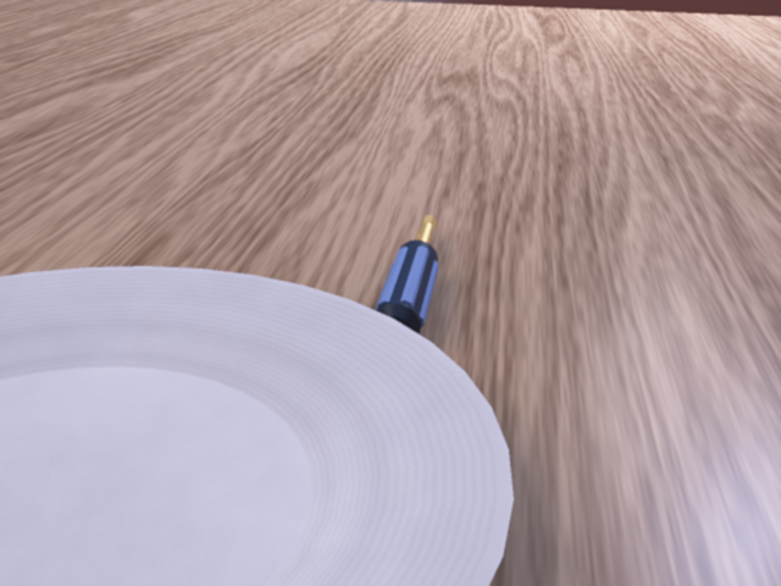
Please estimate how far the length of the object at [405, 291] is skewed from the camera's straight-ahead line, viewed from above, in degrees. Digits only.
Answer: 8
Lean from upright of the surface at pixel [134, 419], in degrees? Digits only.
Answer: 90
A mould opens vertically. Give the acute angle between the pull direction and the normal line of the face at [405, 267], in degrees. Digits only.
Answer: 7
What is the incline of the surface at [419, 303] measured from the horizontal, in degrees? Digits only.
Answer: 53
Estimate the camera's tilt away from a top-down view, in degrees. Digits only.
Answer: 66
